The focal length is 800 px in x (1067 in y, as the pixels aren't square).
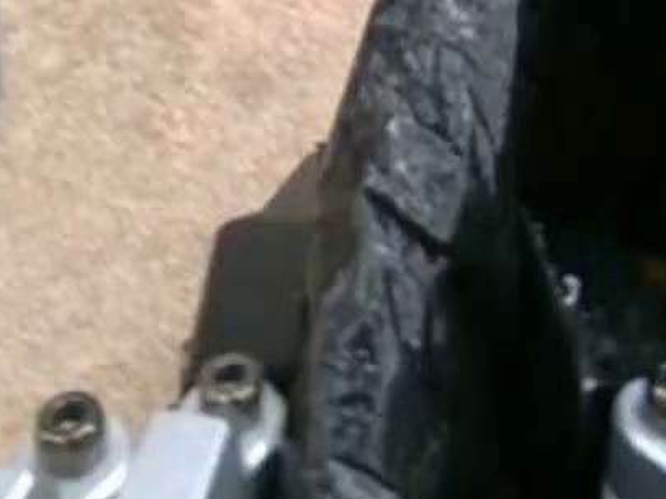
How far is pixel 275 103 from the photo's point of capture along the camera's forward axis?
331mm

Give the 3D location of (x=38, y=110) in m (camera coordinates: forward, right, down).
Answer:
(0.316, -0.117, -0.041)

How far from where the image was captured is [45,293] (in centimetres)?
30.2

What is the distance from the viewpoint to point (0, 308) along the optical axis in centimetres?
29.9

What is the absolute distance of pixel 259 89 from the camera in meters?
0.331

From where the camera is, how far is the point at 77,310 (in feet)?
0.992

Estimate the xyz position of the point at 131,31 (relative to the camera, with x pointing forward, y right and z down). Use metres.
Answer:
(0.328, -0.083, -0.067)

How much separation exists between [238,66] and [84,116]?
0.064m

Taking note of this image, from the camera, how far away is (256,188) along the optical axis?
32.2 cm

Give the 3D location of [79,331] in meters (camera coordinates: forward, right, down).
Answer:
(0.301, -0.095, 0.023)

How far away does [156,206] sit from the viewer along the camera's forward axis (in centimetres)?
31.4

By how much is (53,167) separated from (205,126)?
0.060 metres

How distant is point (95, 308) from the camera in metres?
0.303

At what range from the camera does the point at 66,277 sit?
0.998ft
